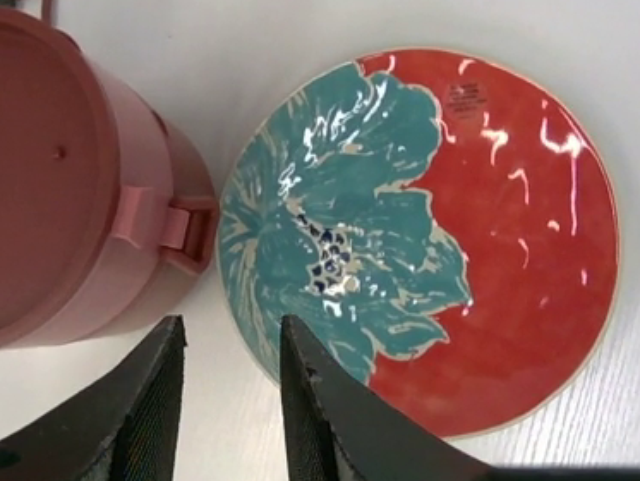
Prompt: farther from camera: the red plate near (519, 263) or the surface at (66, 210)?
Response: Looks like the red plate near (519, 263).

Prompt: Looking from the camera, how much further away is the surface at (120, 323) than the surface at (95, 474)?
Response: It's 0.270 metres deeper.

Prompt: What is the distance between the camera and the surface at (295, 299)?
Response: The depth is 0.389 metres.

